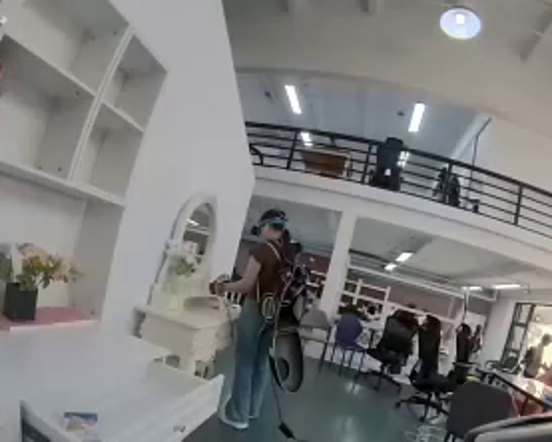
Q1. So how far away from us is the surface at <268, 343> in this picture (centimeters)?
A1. 189.7 centimeters from the camera.

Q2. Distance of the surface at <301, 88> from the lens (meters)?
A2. Somewhere near 5.726 meters.

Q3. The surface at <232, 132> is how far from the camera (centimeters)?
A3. Depth: 256.2 centimeters.

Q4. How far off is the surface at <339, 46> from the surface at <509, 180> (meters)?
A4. Somewhere around 3.600 meters.

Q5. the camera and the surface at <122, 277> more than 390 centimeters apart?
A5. Nope

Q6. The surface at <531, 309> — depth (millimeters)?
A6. It's about 5406 millimeters away.

